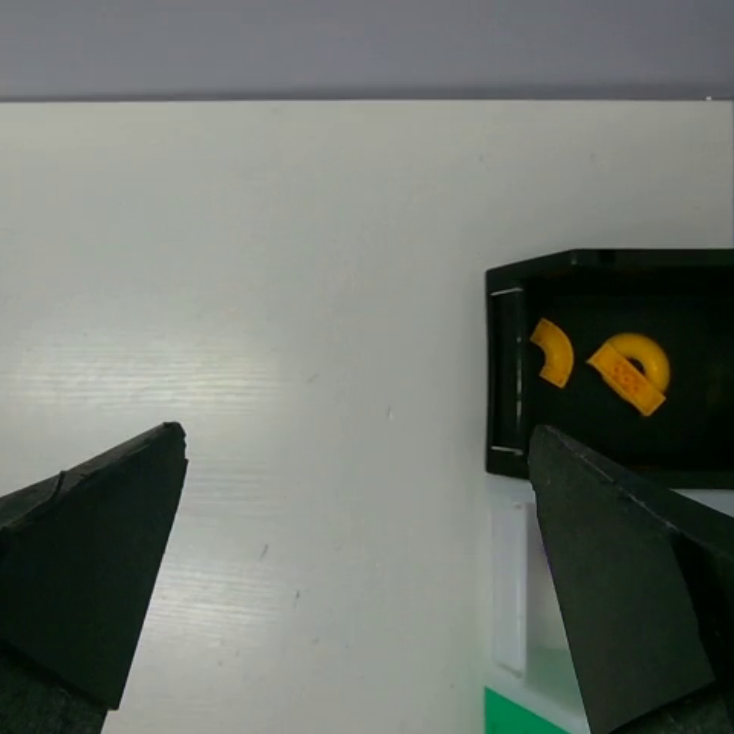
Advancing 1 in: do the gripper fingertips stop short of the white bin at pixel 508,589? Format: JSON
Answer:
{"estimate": true}
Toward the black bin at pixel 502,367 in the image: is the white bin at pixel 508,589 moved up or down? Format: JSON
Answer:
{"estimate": "up"}
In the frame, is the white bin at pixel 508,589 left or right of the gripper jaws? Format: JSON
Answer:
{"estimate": "right"}
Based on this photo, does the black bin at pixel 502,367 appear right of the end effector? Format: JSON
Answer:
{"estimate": true}
